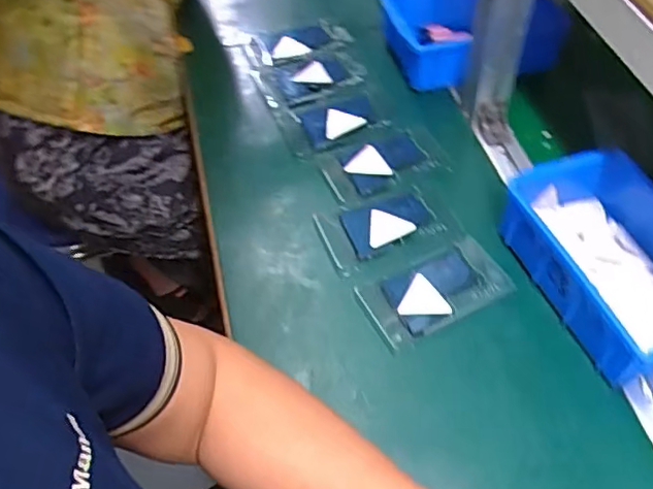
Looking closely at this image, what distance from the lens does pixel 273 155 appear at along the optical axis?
0.689 m

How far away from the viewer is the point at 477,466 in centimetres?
45.5

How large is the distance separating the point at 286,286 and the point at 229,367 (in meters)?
0.141

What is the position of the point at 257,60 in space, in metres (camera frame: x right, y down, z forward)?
(-0.084, -0.226, 0.778)

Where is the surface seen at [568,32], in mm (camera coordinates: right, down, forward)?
(252, -220, 631)

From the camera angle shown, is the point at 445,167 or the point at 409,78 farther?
the point at 409,78

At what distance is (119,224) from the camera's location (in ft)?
2.840

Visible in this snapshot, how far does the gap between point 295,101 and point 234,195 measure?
0.138m

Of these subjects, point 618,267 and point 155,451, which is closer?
point 155,451

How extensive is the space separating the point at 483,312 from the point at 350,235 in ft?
0.497

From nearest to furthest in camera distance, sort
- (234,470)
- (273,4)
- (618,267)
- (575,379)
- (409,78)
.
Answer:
(234,470) < (575,379) < (618,267) < (409,78) < (273,4)

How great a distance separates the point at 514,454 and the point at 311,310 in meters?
0.205

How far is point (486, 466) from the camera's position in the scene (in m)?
0.453

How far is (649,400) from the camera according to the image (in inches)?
19.15

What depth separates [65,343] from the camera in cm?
30.6

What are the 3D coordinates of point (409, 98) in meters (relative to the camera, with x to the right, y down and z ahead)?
(0.097, -0.170, 0.722)

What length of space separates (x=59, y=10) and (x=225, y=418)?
0.562 meters

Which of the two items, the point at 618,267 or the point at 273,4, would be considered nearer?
the point at 618,267

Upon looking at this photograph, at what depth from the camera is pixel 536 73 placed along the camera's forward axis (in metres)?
0.721

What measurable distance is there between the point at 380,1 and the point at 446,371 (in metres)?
0.531

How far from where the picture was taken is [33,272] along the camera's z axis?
11.88 inches

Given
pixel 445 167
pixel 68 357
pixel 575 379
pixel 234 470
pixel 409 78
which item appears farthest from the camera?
pixel 409 78

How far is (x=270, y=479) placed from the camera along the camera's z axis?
401 mm
